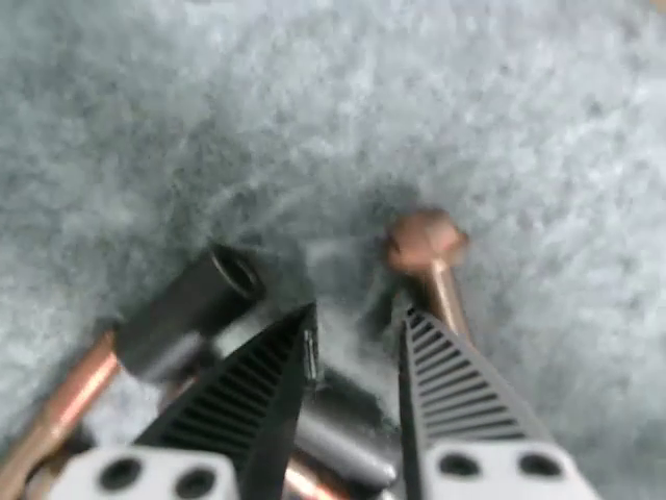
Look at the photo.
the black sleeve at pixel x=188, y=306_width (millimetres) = 15
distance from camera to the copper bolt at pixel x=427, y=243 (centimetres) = 10.9
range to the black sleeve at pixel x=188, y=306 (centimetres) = 10.3
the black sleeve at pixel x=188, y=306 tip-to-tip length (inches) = 1.5
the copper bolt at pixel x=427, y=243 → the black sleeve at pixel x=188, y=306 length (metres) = 0.055
